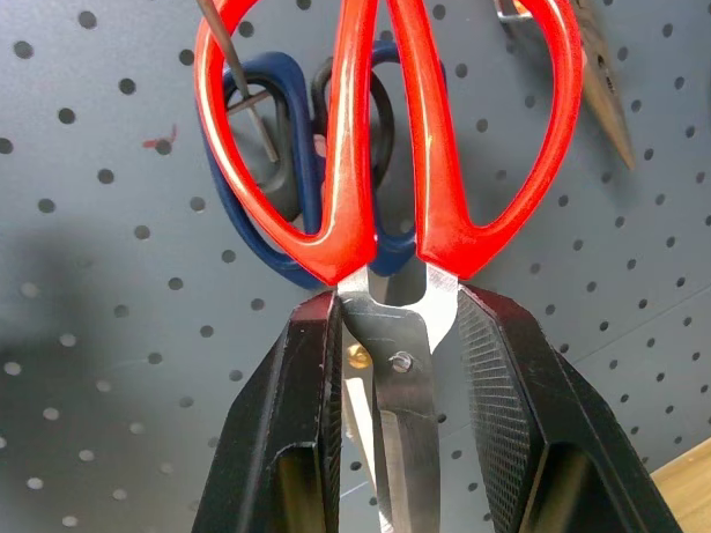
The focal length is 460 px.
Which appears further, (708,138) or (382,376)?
(708,138)

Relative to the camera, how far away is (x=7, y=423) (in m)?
0.192

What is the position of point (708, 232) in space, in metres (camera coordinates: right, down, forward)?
(0.191, -0.018, 0.244)

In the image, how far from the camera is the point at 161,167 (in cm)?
17.5

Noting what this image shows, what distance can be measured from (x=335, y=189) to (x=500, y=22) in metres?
0.142

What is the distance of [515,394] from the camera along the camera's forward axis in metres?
0.069

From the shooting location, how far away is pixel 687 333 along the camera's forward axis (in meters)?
0.263

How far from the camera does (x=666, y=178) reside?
0.227 metres

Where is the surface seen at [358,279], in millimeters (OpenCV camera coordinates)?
(1, 3, 97)

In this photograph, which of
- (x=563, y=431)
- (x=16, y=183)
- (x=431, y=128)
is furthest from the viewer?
(x=16, y=183)

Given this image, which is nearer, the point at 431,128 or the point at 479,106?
the point at 431,128

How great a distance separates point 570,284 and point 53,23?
24.5 cm

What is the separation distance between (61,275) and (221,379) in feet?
0.257

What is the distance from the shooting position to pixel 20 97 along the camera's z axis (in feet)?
0.521

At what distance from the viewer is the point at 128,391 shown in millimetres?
199

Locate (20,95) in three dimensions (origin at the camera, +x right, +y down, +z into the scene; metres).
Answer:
(-0.118, -0.060, 0.159)

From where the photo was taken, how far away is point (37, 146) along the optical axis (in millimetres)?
164

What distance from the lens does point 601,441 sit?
0.062 m

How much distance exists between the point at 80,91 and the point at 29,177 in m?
0.037

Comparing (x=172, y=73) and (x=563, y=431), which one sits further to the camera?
(x=172, y=73)

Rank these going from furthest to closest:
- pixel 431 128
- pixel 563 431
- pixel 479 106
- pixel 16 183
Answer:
pixel 479 106, pixel 16 183, pixel 431 128, pixel 563 431

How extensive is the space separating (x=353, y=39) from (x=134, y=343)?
0.527 ft

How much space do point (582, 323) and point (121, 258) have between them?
0.224m
